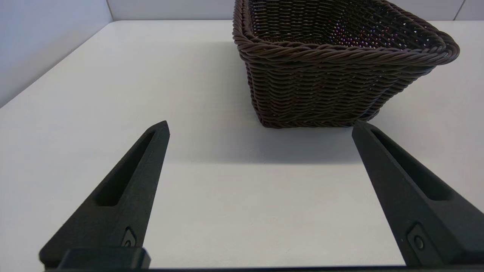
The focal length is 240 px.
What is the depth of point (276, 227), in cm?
19.3
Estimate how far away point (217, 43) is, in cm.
48.0
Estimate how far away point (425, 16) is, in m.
0.571
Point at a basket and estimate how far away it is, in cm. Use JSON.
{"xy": [333, 90], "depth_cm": 23.3}
